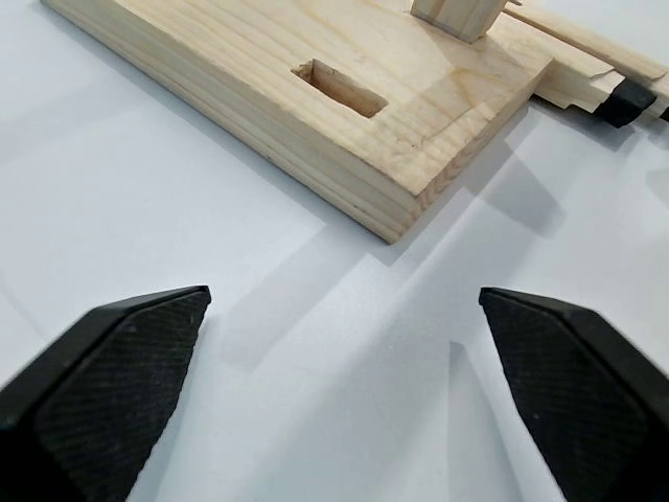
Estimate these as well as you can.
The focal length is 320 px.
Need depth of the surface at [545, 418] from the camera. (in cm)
7.0 cm
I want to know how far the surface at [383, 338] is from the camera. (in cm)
10.4 cm
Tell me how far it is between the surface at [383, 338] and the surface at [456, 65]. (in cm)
12.9 cm
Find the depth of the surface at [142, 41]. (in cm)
14.0 cm
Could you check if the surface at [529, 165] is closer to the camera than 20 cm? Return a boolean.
true
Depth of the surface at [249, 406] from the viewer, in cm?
8.9 cm
